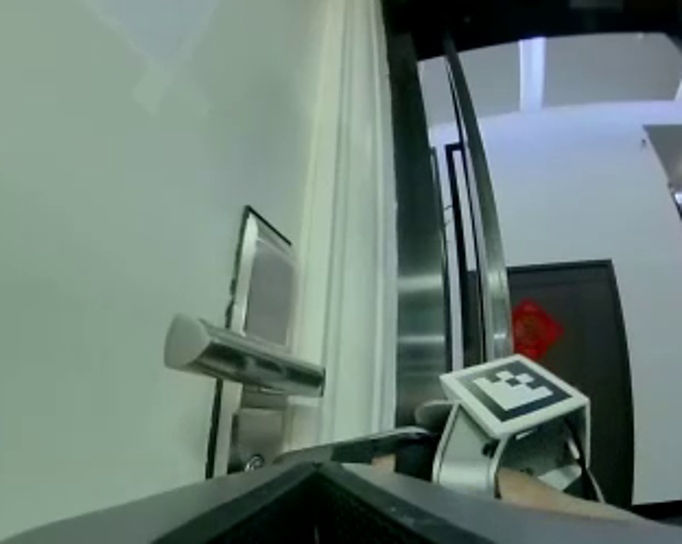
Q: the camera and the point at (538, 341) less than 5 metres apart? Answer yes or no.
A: yes
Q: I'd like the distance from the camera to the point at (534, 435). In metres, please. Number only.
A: 0.149
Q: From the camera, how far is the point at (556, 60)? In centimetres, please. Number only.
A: 336.9
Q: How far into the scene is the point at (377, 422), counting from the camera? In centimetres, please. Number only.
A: 33.3
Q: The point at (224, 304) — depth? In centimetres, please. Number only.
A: 21.8
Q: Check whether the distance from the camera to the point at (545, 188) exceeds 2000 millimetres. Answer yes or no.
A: yes
